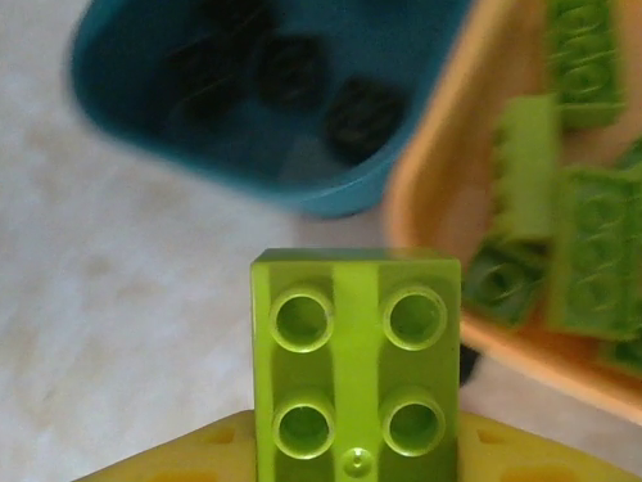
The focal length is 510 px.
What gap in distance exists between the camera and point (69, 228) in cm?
28.1

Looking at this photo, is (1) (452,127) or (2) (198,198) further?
(2) (198,198)

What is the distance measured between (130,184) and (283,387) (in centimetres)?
23.7

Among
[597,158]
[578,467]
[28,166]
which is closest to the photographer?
[578,467]

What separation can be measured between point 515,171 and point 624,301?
0.216 feet

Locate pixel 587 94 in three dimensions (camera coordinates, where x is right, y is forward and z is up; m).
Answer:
(0.119, 0.221, 0.065)

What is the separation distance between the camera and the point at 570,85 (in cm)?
22.5

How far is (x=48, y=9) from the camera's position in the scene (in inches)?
12.94

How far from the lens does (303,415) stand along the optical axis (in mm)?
76

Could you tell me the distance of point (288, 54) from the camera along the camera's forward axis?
9.98 inches

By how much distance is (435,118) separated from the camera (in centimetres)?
18.9

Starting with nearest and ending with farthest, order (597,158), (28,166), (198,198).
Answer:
(597,158) → (198,198) → (28,166)

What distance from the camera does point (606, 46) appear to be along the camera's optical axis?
8.88 inches

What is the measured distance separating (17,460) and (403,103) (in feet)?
0.843

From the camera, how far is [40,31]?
32.5 centimetres

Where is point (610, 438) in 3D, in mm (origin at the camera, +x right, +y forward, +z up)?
(122, 204, -83)

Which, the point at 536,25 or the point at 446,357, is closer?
the point at 446,357

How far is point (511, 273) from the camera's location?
20.6 centimetres

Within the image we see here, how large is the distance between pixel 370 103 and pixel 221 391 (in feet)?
0.505

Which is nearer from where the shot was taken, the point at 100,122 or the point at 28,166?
the point at 100,122

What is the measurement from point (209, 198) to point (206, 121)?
4.4 centimetres

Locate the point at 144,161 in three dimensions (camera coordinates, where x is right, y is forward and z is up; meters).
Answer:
(-0.098, 0.284, 0.044)
